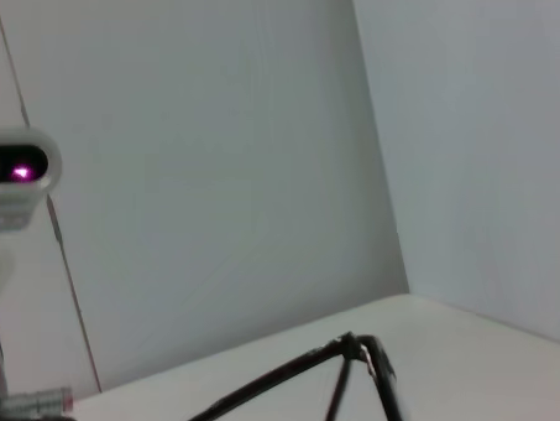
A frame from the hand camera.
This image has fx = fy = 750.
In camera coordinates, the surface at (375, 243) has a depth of 882 millimeters.
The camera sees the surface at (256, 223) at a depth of 816 millimeters.
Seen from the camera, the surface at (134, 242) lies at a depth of 761 millimeters.
